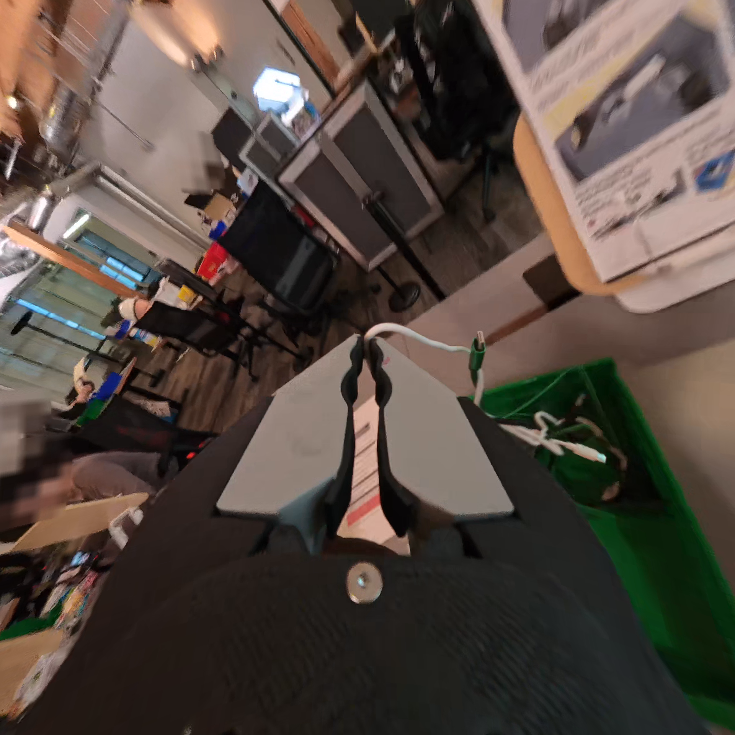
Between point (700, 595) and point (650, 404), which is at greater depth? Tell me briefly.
The more distant is point (650, 404).
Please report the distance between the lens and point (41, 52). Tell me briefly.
Roughly 3816 mm from the viewpoint.
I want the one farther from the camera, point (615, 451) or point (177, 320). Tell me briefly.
Point (177, 320) sits farther back.
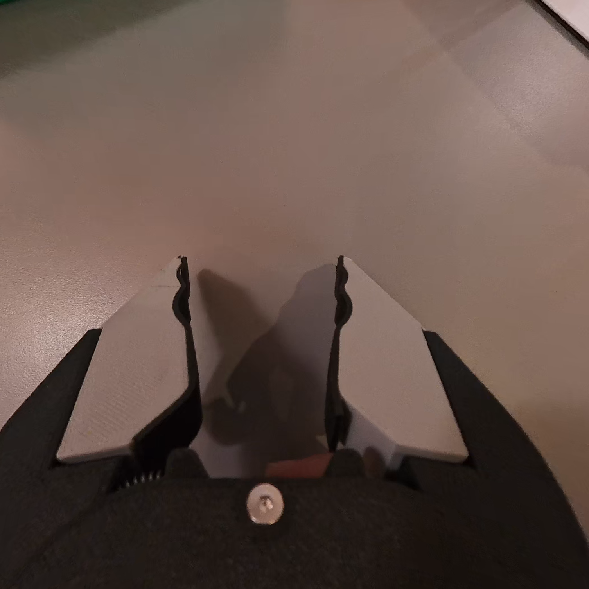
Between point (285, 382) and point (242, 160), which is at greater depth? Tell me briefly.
The more distant is point (242, 160).
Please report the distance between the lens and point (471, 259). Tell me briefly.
Roughly 168 mm from the viewpoint.
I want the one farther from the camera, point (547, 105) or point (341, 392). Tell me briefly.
Point (547, 105) sits farther back.
